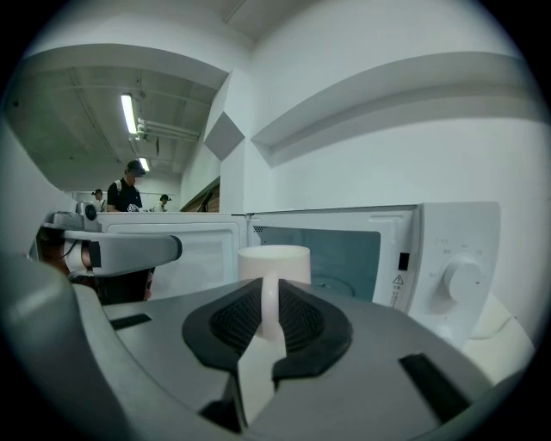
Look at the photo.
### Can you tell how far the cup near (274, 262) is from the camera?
The camera is 11.3 centimeters from the cup near (274, 262).

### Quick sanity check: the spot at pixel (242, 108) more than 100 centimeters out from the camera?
Nope.

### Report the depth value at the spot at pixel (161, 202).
It's roughly 297.6 centimeters from the lens.

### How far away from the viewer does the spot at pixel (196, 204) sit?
Estimated at 263.7 centimeters.

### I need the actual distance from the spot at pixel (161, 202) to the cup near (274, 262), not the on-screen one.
I get 430.9 centimeters.

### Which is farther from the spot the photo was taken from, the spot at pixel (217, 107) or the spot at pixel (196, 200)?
I think the spot at pixel (196, 200).

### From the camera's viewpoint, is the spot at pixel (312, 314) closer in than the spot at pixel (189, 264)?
Yep.

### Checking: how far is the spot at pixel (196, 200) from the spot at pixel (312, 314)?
About 298.2 centimeters apart.

